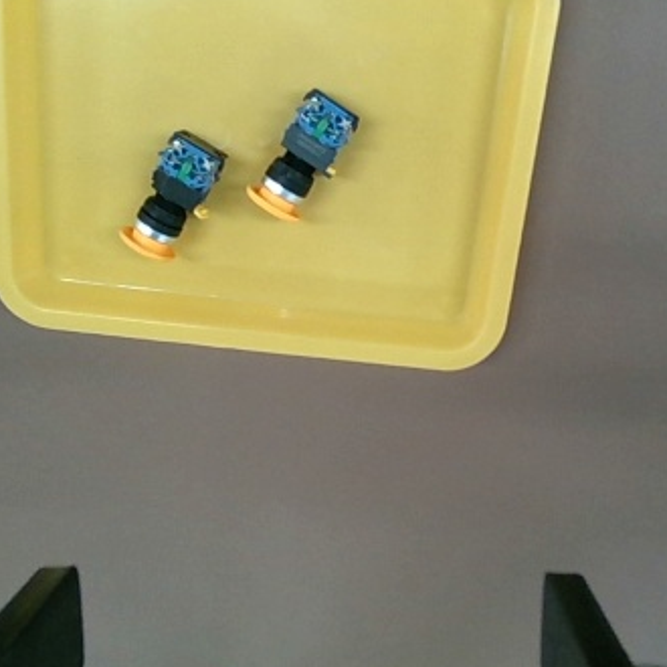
To line up with the yellow tray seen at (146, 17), the gripper must shift left.
Only counting the approach direction, the yellow tray is forward of the fingertip plane by 33.9 centimeters.
